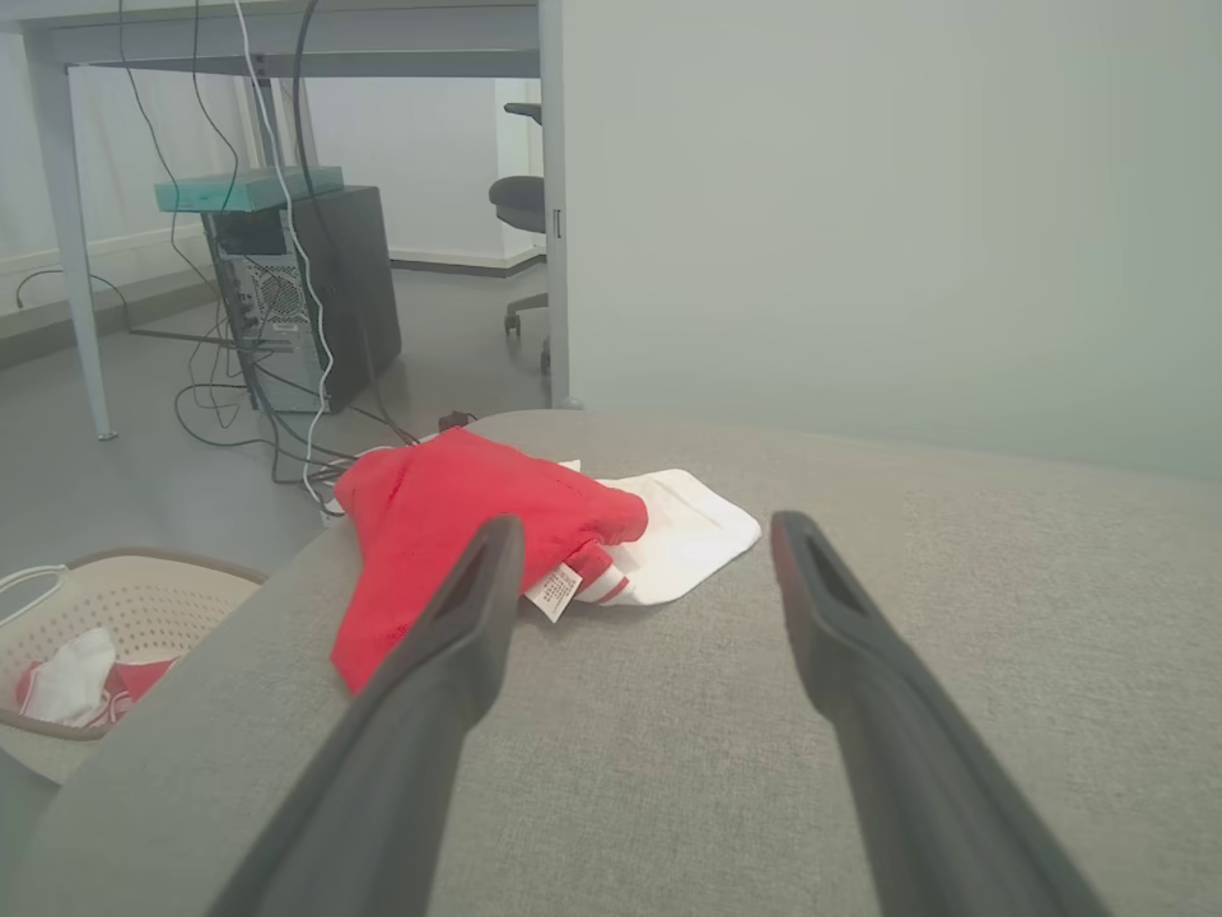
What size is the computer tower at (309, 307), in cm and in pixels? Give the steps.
Physical span ~ 44.5 cm
Edge pixels: (291, 209), (329, 411)
Span in pixels = sqrt((329 - 291)**2 + (411 - 209)**2) = 206 px
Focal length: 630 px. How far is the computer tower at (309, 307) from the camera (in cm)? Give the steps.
Depth = focal length * physical span / span in pixels = 630 * 44.5 / 206 = 136.1 cm
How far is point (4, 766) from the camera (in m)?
0.668
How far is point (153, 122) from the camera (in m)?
2.288
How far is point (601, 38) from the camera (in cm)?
72.5
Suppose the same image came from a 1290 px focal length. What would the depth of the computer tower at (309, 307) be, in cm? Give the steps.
Depth = focal length * physical span / span in pixels = 1290 * 44.5 / 206 = 278.7 cm
